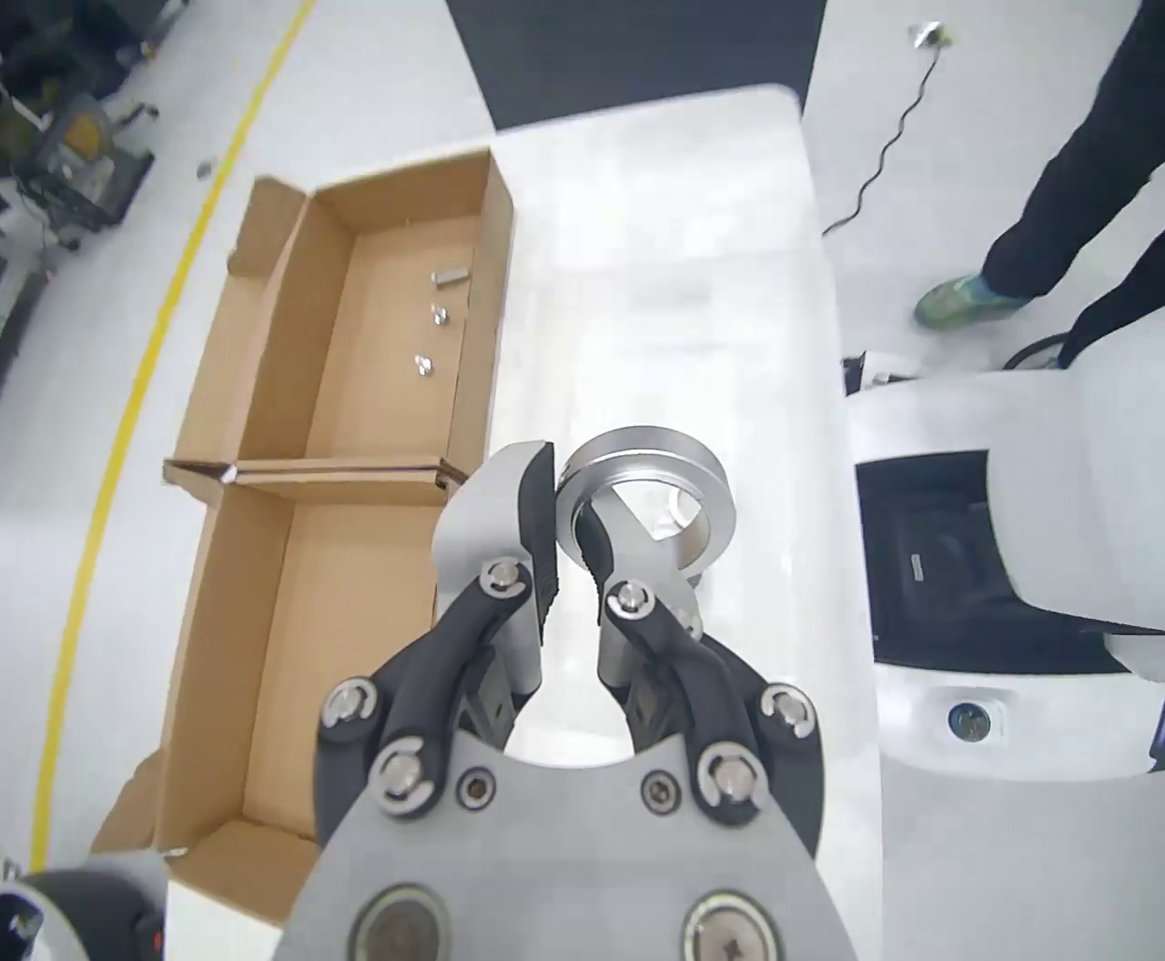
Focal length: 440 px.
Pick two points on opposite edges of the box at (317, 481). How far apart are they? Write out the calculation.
Physical size ≈ 65.6 cm
Edges: (191, 886), (416, 167)
Size in the image = sqrt((416 - 191)^2 + (886 - 167)^2) = 753 px
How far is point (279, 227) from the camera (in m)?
0.500
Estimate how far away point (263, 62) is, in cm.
206.2
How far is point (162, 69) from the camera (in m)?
2.365
